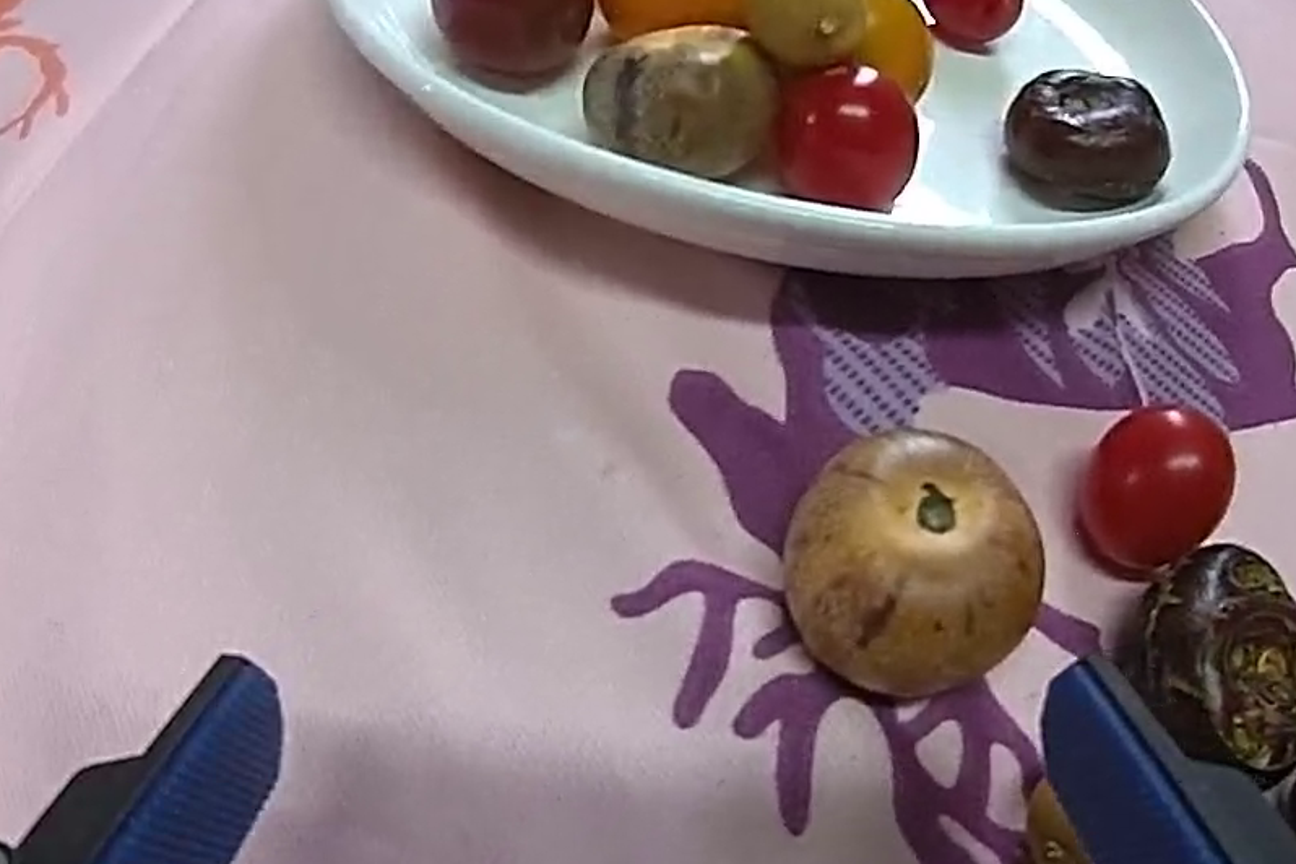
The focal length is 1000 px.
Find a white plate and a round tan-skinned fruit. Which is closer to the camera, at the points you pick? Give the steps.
White plate: at (1105, 8), depth ≈ 28.5 cm
Round tan-skinned fruit: at (915, 552), depth ≈ 13.6 cm
Depths: 13.6 < 28.5
Answer: round tan-skinned fruit
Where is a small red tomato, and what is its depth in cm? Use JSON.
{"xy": [1158, 486], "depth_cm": 15.5}
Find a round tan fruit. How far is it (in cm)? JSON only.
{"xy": [806, 2], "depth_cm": 18.5}
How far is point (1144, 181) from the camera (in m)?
0.213
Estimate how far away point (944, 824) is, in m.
0.138
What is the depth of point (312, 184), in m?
0.208
